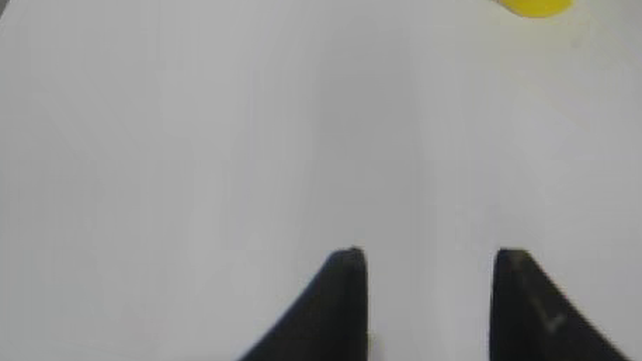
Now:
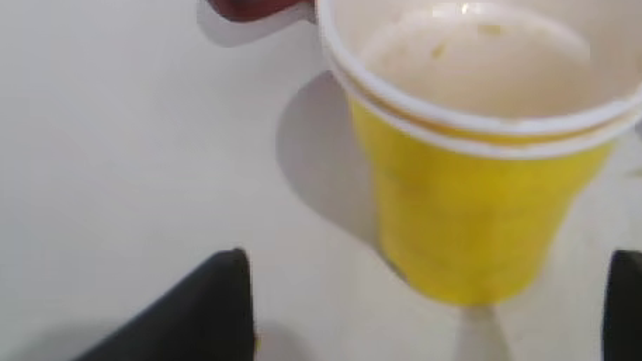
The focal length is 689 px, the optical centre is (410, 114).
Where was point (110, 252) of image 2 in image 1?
[380, 7]
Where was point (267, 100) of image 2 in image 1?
out of view
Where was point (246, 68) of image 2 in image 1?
out of view
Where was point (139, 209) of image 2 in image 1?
out of view
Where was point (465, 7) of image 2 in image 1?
out of view
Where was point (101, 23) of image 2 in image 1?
out of view
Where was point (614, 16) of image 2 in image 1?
out of view
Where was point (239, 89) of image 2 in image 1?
out of view
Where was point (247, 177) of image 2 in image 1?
out of view
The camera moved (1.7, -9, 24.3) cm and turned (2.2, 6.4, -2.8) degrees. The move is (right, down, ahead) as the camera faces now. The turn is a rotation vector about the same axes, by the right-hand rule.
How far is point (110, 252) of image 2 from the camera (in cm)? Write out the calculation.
In image 1: (380, 7)
Lens distortion: small
Without the rotation = (380, 7) rotated by (-2.2, -6.4, 2.8) degrees = (307, 30)
Parallax in y = 30 - 252 = -222 px
Pixels from centre = 30 - 114 = -84 px
Depth = (focal length * move down - pixels from centre * move ahead) / parallax = (689 * (-9) - (-84) * 24.3) / (-222) = (-6201 - (-2041.2)) / (-222) = -4159.8 / (-222) = 18.7 cm
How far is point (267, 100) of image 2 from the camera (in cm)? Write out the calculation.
In image 1: out of view, so can't triangulate
Depth ~ 23.0 cm
